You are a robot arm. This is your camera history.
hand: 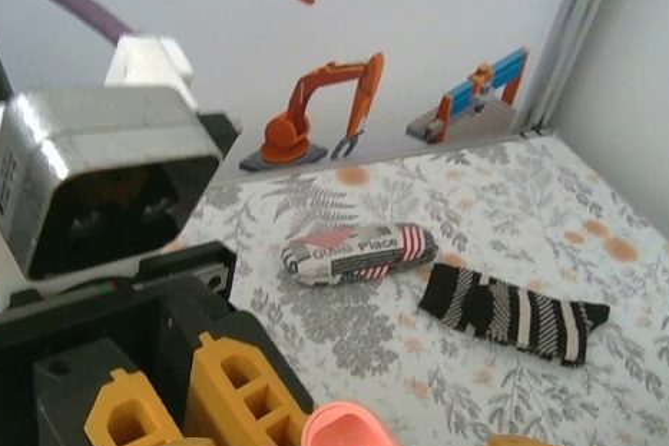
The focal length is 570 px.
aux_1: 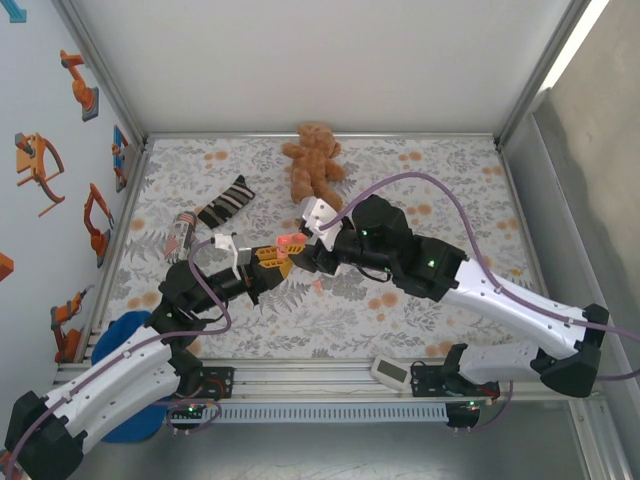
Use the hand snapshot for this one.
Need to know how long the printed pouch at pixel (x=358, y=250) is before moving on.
160 millimetres
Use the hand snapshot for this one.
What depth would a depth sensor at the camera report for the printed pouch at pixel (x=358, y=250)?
566 millimetres
